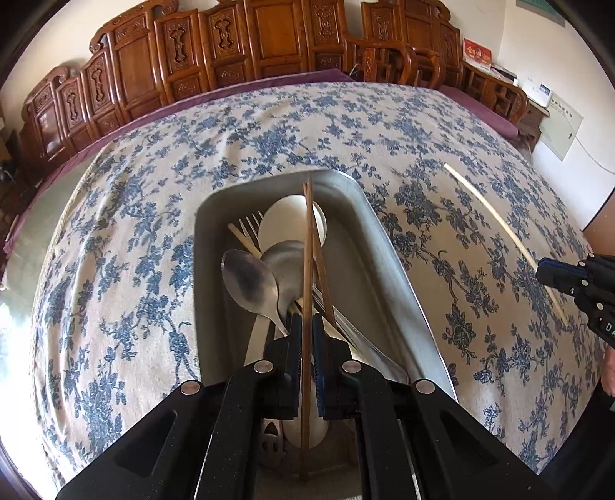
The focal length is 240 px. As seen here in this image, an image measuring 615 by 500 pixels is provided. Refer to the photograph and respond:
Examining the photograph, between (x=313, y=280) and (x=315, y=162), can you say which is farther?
(x=315, y=162)

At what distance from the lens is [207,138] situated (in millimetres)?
320

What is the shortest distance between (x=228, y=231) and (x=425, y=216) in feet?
0.624

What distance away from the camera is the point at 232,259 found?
0.138 metres

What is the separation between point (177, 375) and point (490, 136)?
0.677 m

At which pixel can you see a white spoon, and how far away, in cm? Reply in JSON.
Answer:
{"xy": [286, 221], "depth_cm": 18.1}

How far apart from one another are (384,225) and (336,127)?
20.5cm

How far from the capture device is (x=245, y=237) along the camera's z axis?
0.596 ft

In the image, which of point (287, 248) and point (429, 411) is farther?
point (287, 248)

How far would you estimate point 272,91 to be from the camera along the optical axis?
0.434 meters

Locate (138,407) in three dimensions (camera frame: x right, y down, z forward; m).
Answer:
(-0.137, 0.118, 0.127)

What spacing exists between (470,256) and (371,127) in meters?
0.255

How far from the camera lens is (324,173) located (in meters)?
0.176

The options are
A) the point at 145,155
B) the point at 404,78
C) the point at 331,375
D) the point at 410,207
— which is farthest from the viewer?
the point at 404,78

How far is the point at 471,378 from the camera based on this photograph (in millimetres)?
137

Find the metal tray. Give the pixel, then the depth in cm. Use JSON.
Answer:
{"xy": [388, 246], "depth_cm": 13.9}

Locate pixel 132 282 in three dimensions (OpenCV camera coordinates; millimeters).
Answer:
(-175, 20, 188)

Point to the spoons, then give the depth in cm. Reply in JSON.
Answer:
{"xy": [250, 280], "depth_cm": 14.0}

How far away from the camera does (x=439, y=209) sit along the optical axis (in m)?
0.229

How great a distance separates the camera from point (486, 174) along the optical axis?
0.273 meters

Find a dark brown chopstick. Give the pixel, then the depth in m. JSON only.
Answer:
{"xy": [307, 246], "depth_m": 0.150}
